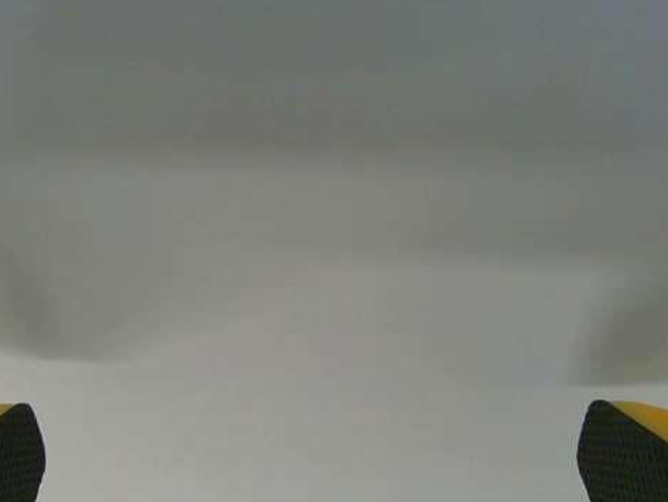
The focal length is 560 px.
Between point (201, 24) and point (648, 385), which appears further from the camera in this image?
point (648, 385)

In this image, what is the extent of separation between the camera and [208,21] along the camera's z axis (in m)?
0.072

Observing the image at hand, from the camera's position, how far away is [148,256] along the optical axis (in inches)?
3.60

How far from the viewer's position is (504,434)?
0.369ft

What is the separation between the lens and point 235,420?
0.111 metres

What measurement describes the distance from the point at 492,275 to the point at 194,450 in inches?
2.79

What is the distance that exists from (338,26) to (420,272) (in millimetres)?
41

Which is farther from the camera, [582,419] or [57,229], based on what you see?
[582,419]

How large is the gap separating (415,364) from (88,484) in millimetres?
79

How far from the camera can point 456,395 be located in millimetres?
107

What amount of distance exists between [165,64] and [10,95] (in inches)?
0.95

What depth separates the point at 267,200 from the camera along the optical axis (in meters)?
0.086

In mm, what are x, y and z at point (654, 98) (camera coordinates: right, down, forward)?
(44, -21, 78)

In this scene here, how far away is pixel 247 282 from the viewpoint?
0.094m

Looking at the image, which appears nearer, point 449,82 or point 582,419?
point 449,82

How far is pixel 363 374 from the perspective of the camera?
0.104 m

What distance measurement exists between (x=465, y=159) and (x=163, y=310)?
0.057 meters

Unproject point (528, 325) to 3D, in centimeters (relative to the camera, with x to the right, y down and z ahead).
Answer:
(3.3, 1.3, 9.8)

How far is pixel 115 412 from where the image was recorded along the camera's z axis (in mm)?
111

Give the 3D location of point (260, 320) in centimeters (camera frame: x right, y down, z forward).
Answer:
(-1.3, 1.2, 9.8)

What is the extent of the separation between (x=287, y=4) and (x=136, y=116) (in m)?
0.027
